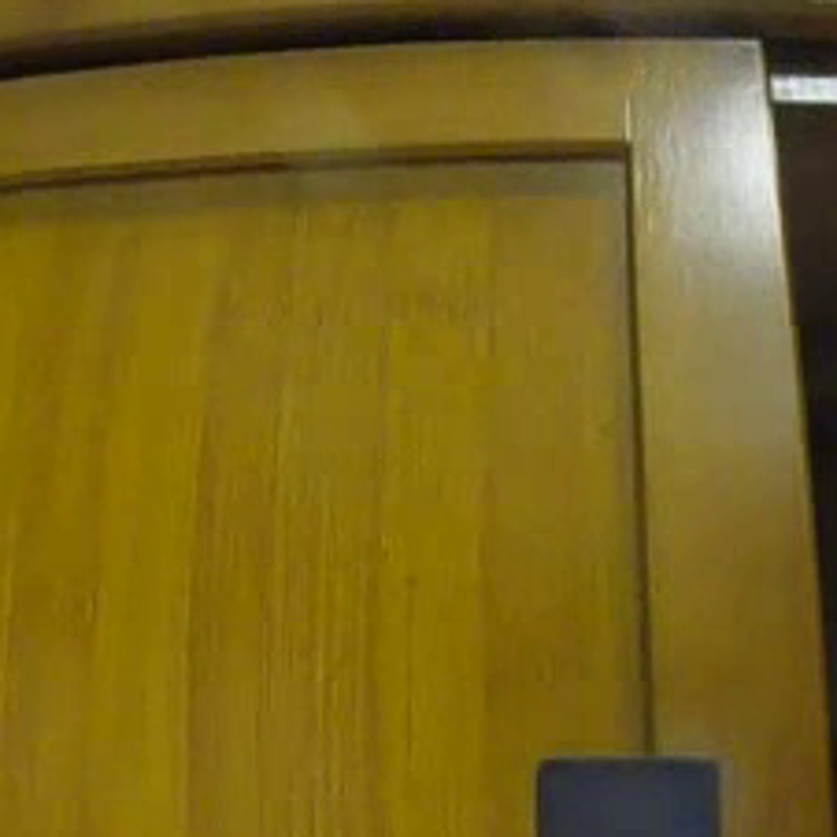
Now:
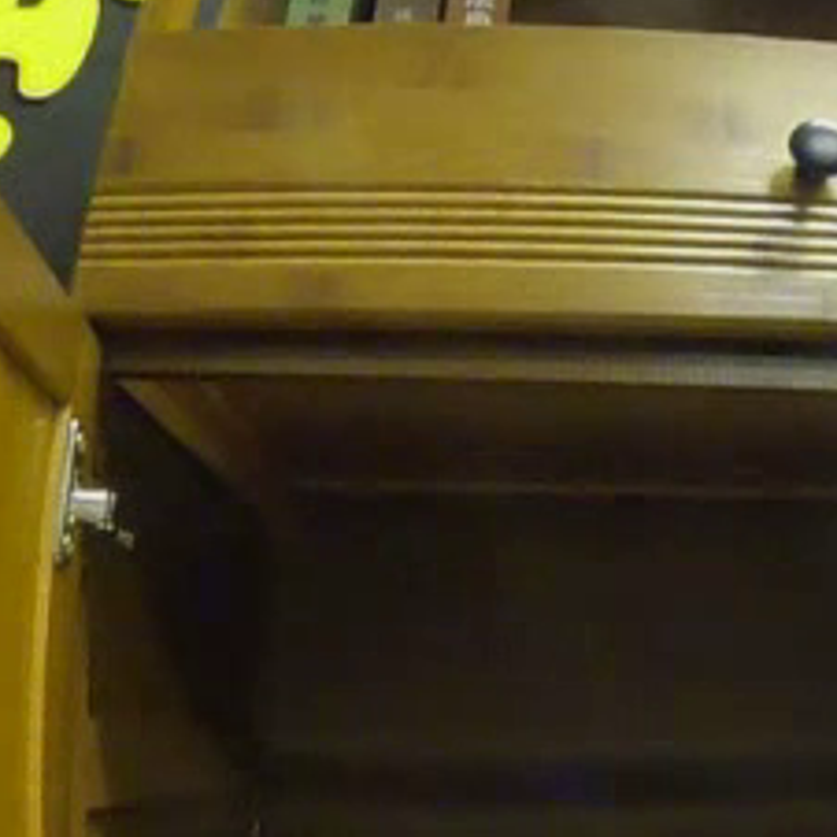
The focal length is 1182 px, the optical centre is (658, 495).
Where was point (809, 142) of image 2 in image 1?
out of view
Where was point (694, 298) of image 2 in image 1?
out of view
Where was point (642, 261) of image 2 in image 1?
out of view
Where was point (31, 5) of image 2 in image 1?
out of view
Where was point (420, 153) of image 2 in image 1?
out of view
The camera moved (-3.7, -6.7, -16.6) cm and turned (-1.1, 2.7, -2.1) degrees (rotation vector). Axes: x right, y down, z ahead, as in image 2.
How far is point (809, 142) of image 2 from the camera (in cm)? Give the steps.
In image 1: out of view, so can't triangulate
Estimated depth ≈ 43.1 cm
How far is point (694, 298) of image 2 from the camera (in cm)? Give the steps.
In image 1: out of view, so can't triangulate
Estimated depth ≈ 42.4 cm
